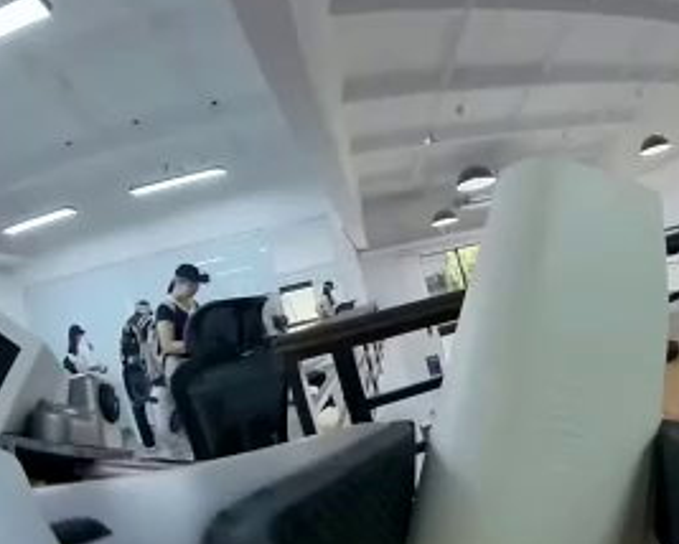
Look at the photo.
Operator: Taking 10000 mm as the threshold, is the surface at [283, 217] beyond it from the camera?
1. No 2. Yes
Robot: 1
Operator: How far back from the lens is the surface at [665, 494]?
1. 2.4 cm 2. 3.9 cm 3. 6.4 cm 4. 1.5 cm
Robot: 3
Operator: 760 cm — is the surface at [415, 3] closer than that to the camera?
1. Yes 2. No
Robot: 1
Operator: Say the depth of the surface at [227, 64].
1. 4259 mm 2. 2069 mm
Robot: 1
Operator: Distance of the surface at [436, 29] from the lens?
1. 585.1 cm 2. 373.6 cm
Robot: 2
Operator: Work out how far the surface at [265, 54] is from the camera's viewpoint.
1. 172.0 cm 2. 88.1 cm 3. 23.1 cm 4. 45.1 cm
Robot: 1
